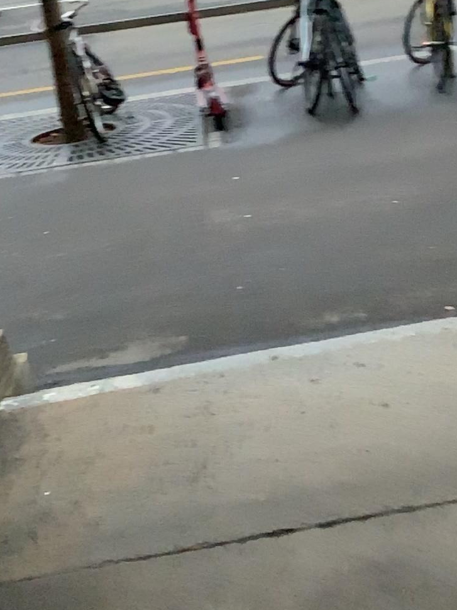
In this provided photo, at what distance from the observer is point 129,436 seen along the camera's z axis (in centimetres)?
287

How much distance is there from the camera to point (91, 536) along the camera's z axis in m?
2.46

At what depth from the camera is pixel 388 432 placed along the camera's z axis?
264cm

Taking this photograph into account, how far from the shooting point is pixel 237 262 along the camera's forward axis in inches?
179

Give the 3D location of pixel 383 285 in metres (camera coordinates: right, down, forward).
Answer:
(0.63, -0.08, 4.06)

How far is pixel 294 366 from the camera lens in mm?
3082

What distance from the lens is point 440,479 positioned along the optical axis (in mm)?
2405

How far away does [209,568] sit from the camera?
2.27 meters

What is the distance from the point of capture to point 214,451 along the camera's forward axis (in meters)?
2.72

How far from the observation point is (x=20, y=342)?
4061 millimetres

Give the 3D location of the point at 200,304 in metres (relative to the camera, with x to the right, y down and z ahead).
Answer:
(-0.12, 0.00, 4.17)
